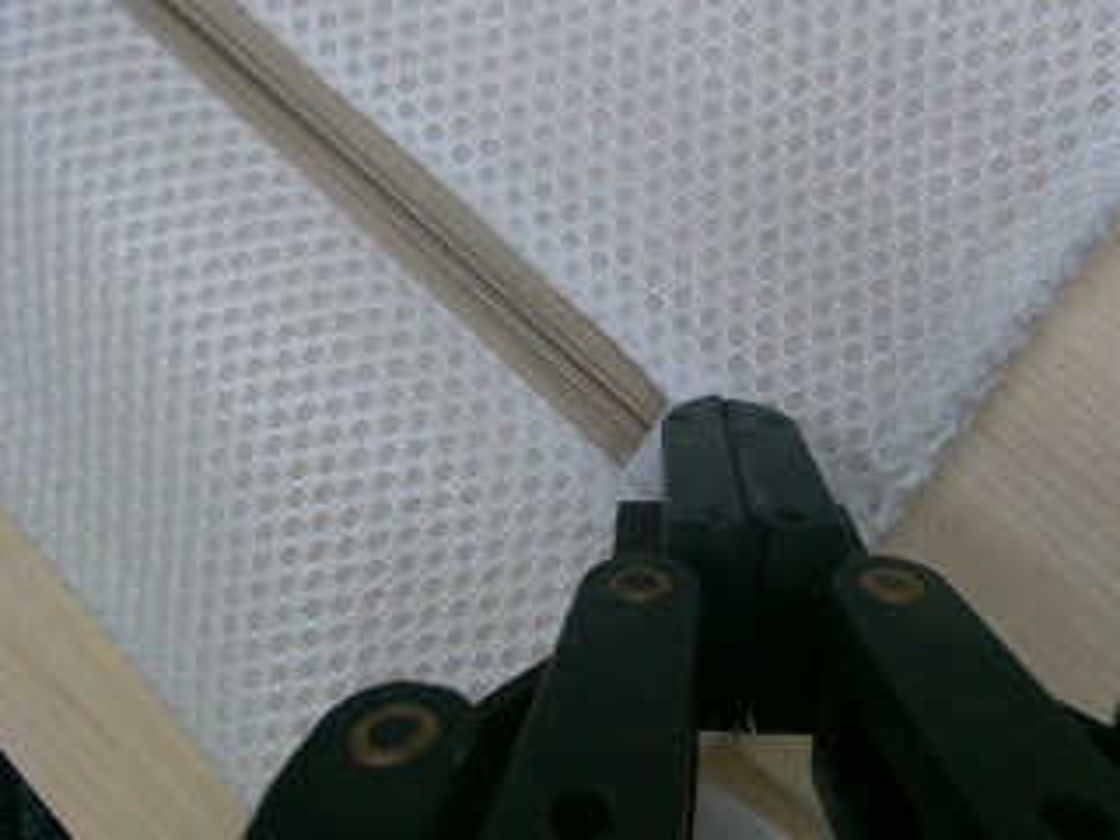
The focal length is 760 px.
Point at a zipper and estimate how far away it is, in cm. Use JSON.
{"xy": [383, 187], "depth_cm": 12.3}
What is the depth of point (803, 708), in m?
0.073
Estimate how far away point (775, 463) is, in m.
0.081
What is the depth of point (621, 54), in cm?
11.9
